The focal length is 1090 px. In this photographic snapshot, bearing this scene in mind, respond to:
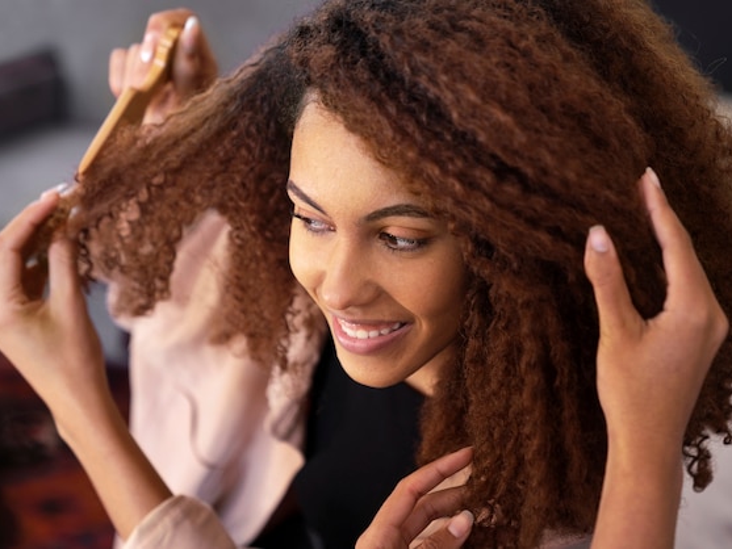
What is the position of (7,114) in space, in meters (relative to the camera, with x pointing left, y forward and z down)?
(0.41, 1.26, -0.18)

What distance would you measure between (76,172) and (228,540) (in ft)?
0.82

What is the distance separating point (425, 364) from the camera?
1.93 feet

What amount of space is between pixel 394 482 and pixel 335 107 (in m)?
0.27

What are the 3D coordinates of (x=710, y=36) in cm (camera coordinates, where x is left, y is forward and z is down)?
(-32, 101, -22)

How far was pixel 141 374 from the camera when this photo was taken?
878mm

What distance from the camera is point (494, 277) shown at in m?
0.51

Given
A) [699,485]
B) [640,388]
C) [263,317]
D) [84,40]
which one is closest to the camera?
[640,388]

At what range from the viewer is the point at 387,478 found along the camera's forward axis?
687 mm

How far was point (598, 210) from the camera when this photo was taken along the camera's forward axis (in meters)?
0.47

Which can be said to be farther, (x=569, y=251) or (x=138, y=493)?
(x=138, y=493)

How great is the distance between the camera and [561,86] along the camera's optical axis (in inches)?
18.6

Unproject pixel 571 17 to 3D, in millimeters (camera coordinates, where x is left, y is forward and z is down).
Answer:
(-97, 516, -122)

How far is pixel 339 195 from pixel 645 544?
21 cm

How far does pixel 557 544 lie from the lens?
590 mm

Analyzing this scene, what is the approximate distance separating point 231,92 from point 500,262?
0.22 meters

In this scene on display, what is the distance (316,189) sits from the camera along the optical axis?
0.52 m

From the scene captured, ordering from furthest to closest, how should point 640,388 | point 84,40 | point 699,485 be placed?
point 84,40 > point 699,485 > point 640,388

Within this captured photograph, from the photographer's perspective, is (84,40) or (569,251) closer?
(569,251)

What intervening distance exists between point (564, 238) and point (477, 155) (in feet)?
0.18

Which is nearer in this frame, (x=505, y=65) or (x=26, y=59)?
(x=505, y=65)

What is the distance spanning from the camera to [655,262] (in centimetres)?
50

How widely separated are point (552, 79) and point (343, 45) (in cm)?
10
